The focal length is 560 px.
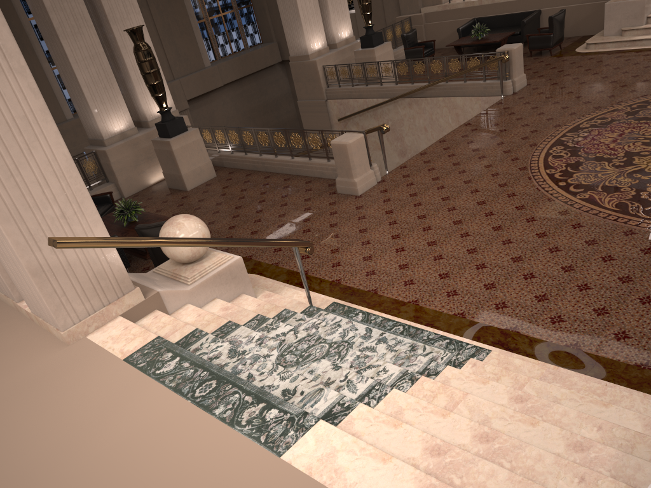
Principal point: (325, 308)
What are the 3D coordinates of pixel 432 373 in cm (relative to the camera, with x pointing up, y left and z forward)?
(-48, -78, 408)

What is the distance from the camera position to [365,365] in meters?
4.12

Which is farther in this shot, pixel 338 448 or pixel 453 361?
pixel 453 361

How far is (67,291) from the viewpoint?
449 centimetres

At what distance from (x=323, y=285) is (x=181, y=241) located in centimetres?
234

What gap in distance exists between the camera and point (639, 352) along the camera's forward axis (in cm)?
441

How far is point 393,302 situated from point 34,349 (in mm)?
3353

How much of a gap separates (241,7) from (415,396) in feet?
67.7

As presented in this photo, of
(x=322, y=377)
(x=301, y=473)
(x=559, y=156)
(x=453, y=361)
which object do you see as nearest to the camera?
(x=301, y=473)

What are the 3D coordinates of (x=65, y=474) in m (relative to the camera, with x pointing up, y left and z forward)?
(-0.98, 1.53, 3.30)

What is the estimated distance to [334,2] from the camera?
14.0m

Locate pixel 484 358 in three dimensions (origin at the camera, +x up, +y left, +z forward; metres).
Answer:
(-0.40, -1.29, 4.55)

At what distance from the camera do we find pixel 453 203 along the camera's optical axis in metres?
7.46

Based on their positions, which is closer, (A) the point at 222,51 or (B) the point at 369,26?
(B) the point at 369,26

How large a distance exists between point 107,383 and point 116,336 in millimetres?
633

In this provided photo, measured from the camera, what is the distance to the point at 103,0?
10.2m

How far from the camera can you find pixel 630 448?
318 centimetres

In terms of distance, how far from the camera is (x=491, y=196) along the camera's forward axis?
290 inches

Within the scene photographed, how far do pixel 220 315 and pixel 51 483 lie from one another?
226 centimetres

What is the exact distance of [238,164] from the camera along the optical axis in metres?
10.9

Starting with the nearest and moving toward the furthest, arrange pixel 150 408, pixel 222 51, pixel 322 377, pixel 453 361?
pixel 150 408
pixel 322 377
pixel 453 361
pixel 222 51

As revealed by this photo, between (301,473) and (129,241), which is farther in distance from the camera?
(129,241)

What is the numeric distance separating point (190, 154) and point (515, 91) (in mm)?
6424
